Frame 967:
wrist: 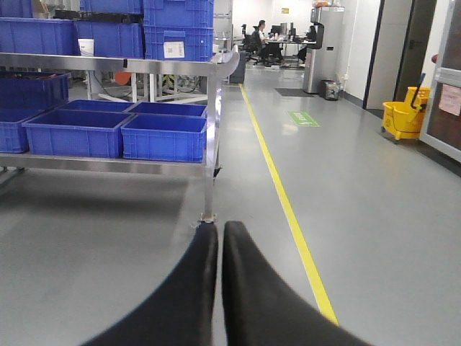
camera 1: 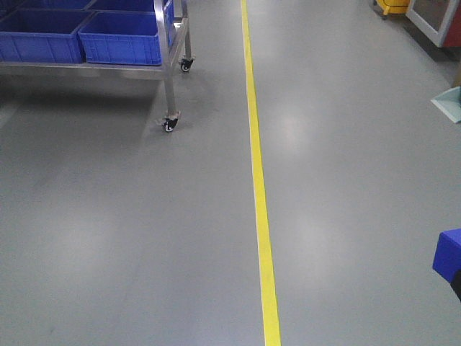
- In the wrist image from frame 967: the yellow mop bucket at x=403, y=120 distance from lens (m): 3.43
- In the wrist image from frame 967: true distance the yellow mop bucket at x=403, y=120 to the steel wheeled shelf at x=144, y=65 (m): 2.79
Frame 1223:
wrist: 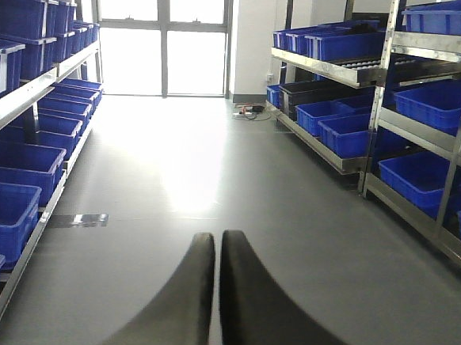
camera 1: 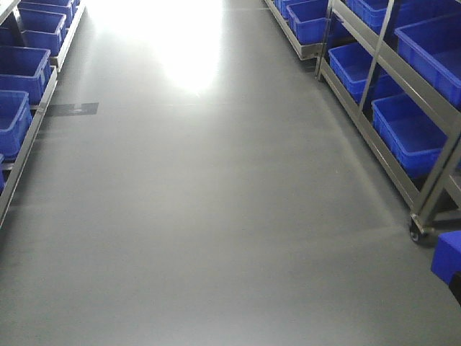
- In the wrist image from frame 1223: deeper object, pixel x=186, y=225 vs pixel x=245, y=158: pixel x=245, y=158
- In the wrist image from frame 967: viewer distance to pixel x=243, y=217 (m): 2.04
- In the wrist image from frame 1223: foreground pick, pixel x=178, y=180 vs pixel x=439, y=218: pixel x=439, y=218
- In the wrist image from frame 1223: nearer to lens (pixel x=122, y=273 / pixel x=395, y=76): pixel x=122, y=273
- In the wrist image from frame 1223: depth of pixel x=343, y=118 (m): 2.74
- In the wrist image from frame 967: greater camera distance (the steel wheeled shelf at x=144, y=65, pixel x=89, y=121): pixel x=89, y=121
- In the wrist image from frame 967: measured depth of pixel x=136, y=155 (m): 1.77
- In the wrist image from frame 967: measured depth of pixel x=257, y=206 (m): 2.18
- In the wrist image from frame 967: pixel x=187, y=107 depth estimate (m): 2.14
